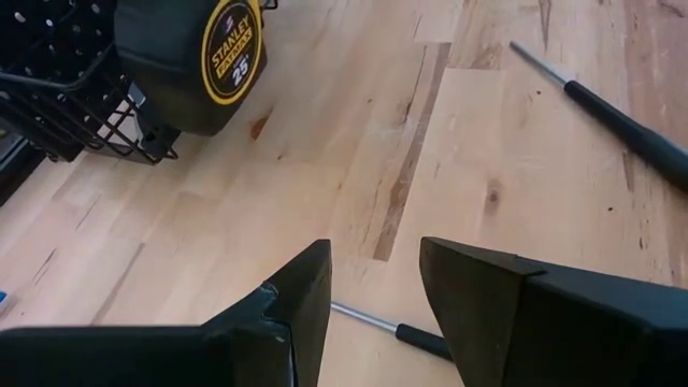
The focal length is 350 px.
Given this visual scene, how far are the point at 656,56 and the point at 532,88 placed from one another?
0.081 metres

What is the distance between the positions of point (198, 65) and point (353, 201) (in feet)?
0.390

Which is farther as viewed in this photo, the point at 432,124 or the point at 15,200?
the point at 15,200

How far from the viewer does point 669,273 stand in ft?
0.544

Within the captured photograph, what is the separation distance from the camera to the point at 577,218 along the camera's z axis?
19.0 centimetres

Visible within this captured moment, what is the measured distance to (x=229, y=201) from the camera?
0.833ft

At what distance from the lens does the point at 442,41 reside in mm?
291

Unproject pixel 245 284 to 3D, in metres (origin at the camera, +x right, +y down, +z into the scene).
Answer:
(-0.063, 0.054, 0.216)

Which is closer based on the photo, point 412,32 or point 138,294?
point 138,294

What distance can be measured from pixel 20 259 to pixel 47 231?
26 millimetres

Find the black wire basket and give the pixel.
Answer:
(54,97)

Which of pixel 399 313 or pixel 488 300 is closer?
pixel 488 300

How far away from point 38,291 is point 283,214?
0.628ft

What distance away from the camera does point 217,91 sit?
0.195 m

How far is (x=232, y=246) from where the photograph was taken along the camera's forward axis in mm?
233

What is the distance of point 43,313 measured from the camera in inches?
9.44

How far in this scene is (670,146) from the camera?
0.187m

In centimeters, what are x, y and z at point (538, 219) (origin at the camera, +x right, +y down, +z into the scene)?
(10.7, 1.3, 19.5)
